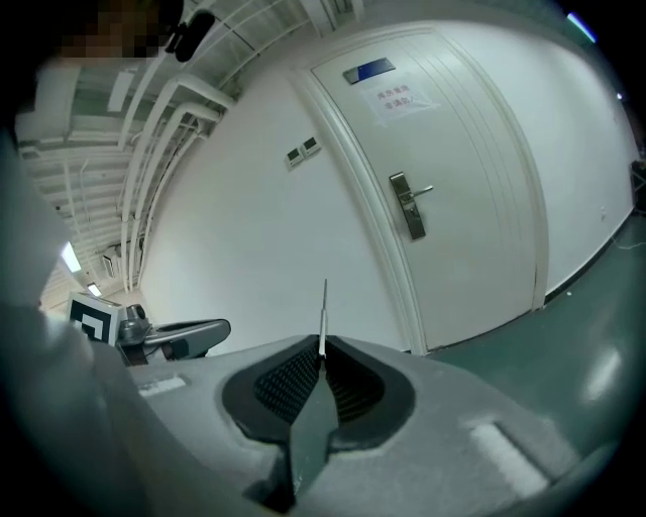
Query: Estimate depth: the spot at <272, 315>. Use a full sentence.
Result: The camera is separated from the spot at <272, 315> by 108cm.
Query: Give the 3D distance separating the spot at <318, 281> and the spot at <385, 336>. Use a full sentence.
Result: Between the spot at <318, 281> and the spot at <385, 336>, the distance is 56cm.
Query: Judging from the image, how far is the spot at <195, 255> from the spot at <272, 315>? Use a full sentence.
Result: The vector from the spot at <195, 255> to the spot at <272, 315> has a length of 94cm.
Query: Now find how far the spot at <410, 186> is from the spot at <237, 282>. Use a full sentence.
Result: distance from the spot at <237, 282> to the spot at <410, 186> is roughly 129cm
Query: Depth to the spot at <250, 282>, please. Use a full sentence.
Result: The spot at <250, 282> has a depth from the camera of 105cm.
Query: Let me know the depth of the spot at <410, 186>. Use a full sentence.
Result: The spot at <410, 186> has a depth from the camera of 63cm.
Query: Is the spot at <385, 336> nearer the camera than the spot at <195, 255>, or is it the reverse? Use a full sentence.
Result: In the comparison between the spot at <385, 336> and the spot at <195, 255>, the closer to the camera is the spot at <385, 336>.
Query: the camera and the spot at <237, 282> more than 60cm apart? Answer yes or no.
Result: Yes
